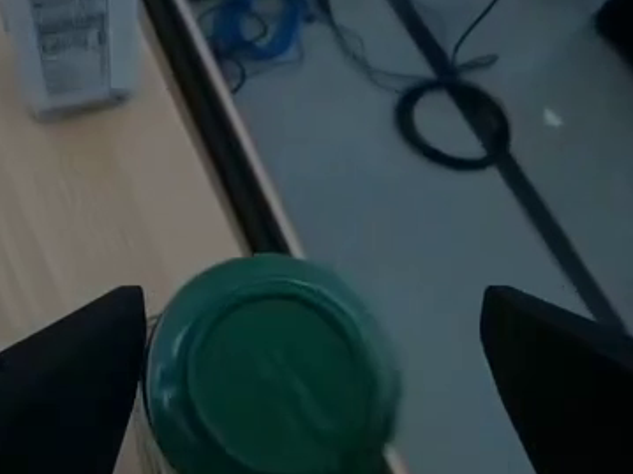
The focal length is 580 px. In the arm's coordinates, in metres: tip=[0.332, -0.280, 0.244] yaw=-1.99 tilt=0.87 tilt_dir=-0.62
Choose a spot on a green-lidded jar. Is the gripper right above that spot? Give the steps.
Green-lidded jar: at (272, 385)
Spot straight below the gripper: (313, 309)
Error right in the image ≈ -0.011 m
Error up in the image ≈ -0.016 m
Image right, in the arm's axes = (cos(yaw), sin(yaw)) = (cos(-1.99), sin(-1.99)) = (-0.407, -0.913)
Image up, in the arm's axes = (-sin(yaw), cos(yaw)) = (0.913, -0.407)
Move = error right × image right + error up × image up = -0.011 × (-0.407, -0.913) + (-0.016) × (0.913, -0.407) = (-0.010, 0.017) m
Goal = tip + move = (0.332, -0.280) + (-0.010, 0.017) = (0.322, -0.263) m
Distance to move = √((-0.010)² + 0.017²) = 0.01972 m
Lined up (within 0.02 m)? 0.01972 < 0.02, so yes
